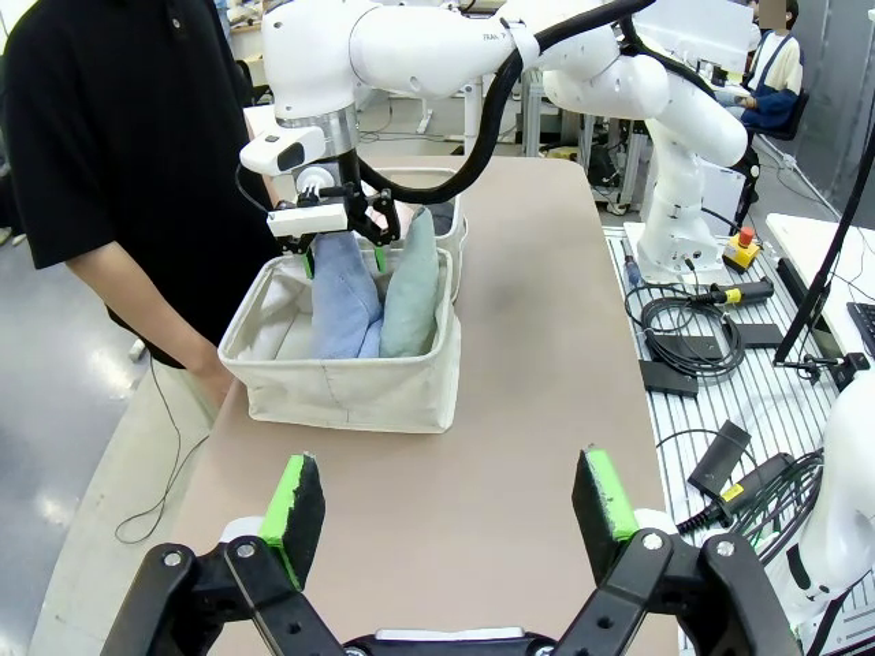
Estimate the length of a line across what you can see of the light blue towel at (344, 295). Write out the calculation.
Real size ≈ 8.4 cm
Opposite edges: (312, 295), (378, 295)
Size in the image = 378 − 312 = 66 px
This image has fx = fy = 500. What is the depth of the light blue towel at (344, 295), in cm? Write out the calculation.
Depth = focal length × real size / size in the image = 500 × 8.4 / 66 = 63.6 cm
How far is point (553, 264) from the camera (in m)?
0.86
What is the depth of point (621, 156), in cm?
259.3
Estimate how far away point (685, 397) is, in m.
0.81
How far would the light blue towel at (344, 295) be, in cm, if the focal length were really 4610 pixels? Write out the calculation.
Depth = focal length × real size / size in the image = 4610 × 8.4 / 66 = 586.7 cm
